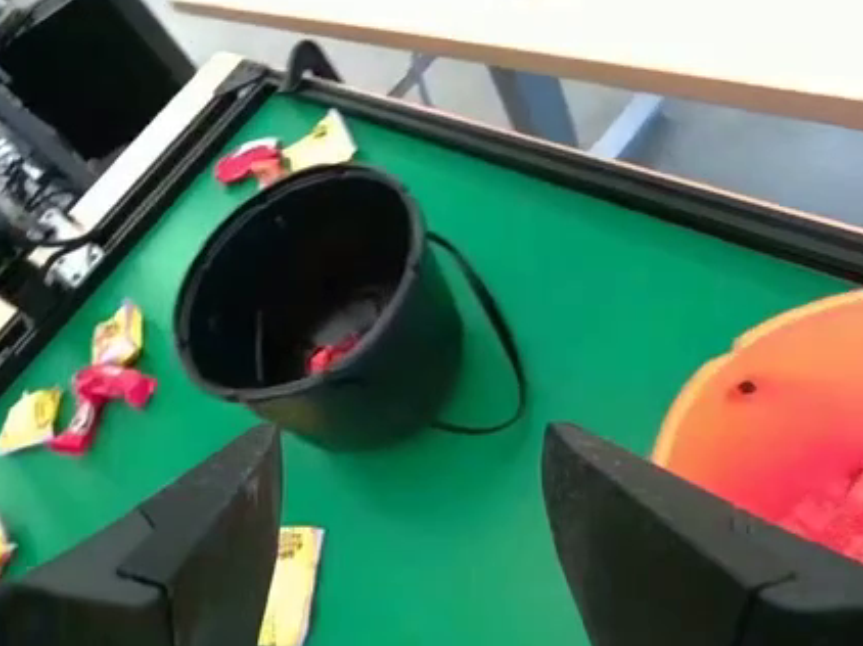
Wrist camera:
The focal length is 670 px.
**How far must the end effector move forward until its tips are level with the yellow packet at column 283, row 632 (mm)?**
238 mm

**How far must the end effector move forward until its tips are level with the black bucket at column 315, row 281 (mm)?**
402 mm

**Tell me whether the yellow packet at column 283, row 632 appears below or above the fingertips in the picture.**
below

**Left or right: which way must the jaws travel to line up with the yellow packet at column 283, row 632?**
left

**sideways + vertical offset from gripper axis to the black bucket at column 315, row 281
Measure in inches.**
left: 1.5 in, down: 3.2 in

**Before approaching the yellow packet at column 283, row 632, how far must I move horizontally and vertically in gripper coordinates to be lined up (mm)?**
left: 55 mm, down: 270 mm

